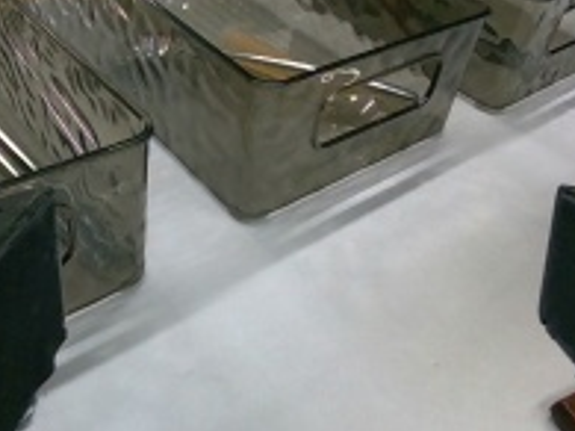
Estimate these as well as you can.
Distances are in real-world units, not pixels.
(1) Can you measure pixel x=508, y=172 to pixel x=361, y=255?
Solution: 11.4 centimetres
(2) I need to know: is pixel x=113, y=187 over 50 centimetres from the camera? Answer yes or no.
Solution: No
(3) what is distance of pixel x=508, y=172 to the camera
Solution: 35.4 centimetres
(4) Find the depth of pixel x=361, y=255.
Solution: 29.3 centimetres
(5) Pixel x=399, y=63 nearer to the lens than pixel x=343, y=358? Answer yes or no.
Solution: No
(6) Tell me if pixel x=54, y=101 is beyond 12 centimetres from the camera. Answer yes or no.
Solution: Yes
